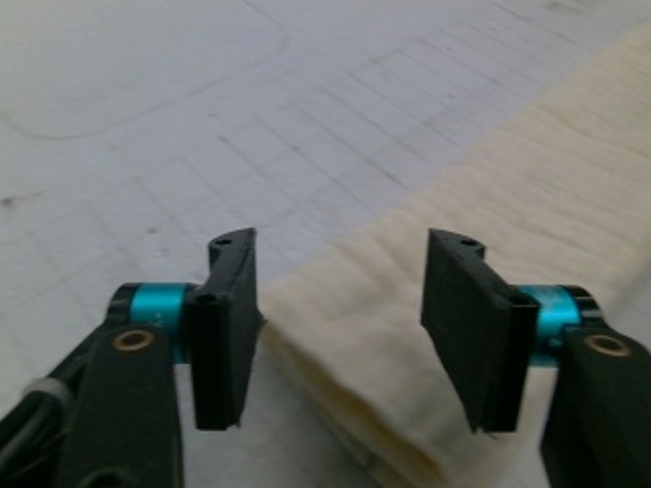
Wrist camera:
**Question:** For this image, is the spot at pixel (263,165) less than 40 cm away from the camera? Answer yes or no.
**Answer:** yes

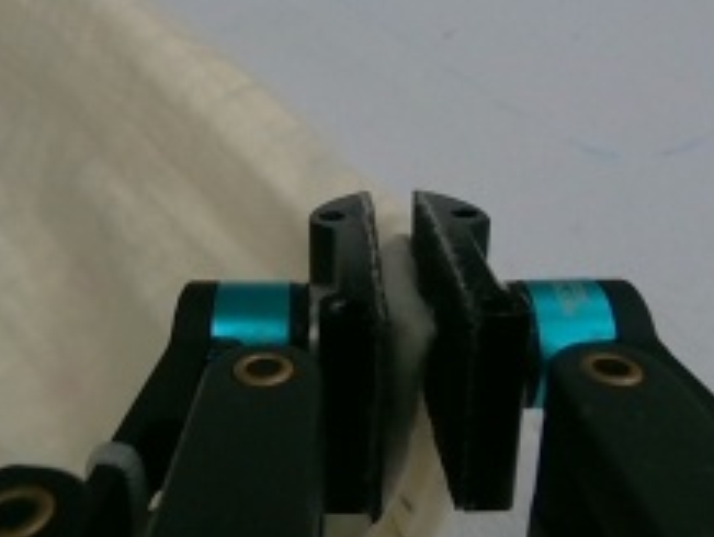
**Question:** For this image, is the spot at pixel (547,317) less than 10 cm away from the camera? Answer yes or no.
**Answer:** yes

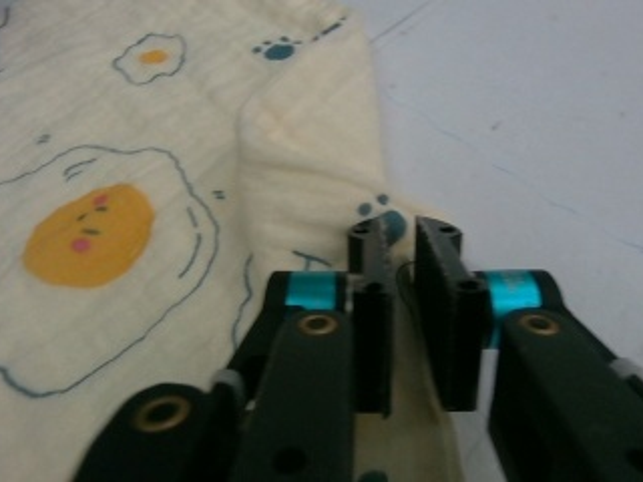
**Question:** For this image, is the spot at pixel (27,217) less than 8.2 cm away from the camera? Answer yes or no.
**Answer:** no

